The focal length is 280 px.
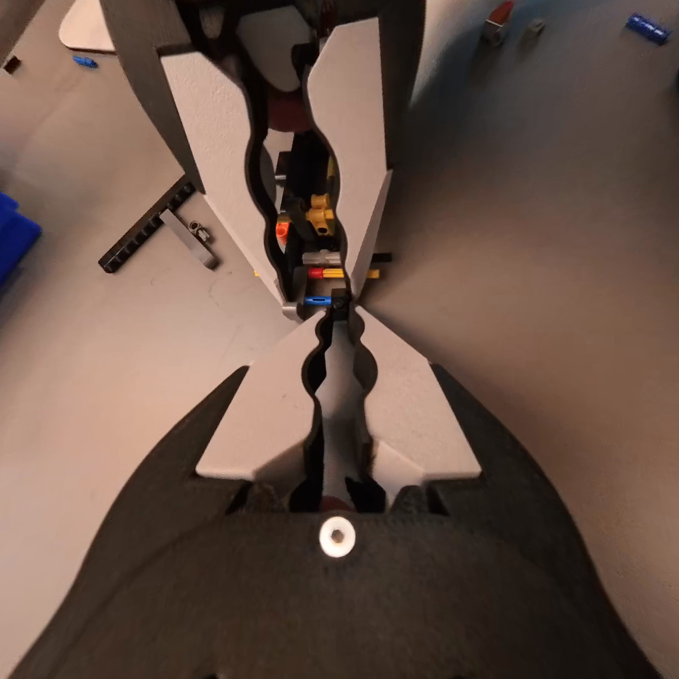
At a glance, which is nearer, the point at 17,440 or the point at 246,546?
the point at 246,546

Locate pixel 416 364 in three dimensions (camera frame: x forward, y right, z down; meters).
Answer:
(0.095, 0.025, 0.008)

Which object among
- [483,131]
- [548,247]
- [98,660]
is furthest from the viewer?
[483,131]

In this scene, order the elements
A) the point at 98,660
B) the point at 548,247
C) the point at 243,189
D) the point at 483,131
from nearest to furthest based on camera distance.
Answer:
the point at 98,660 → the point at 243,189 → the point at 548,247 → the point at 483,131

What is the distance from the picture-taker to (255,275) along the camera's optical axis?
17.1 cm

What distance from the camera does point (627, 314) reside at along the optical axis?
0.13 metres

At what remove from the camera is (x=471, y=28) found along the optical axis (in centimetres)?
18.7

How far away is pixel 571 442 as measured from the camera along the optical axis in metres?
0.13

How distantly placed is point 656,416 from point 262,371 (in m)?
0.17

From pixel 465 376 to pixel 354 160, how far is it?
4.21 inches

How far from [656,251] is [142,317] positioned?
281mm

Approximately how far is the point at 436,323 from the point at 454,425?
0.271ft

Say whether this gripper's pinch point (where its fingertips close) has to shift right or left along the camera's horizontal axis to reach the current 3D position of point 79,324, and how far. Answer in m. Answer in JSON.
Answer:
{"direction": "left", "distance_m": 0.169}

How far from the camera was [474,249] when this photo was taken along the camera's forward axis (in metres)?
0.15

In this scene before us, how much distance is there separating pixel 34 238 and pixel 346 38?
0.25 meters

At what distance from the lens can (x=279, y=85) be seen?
4.67 inches

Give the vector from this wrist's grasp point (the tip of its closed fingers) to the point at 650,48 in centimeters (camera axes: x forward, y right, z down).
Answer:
(1.0, 17.7, -15.0)

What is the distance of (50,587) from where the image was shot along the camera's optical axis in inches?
5.83

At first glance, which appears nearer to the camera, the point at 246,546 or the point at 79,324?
the point at 246,546

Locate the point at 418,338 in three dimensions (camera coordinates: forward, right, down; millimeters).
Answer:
(147, 41, -1)

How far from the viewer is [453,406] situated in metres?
0.08

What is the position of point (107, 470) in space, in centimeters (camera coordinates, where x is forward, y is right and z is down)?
(15.8, -12.9, 7.3)

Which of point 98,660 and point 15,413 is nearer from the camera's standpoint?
point 98,660

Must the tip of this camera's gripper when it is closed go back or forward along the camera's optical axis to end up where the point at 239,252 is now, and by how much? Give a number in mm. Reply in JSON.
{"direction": "forward", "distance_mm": 26}

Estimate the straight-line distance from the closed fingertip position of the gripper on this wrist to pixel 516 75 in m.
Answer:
0.18

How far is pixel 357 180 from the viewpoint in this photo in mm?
112

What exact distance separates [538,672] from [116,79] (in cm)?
38.7
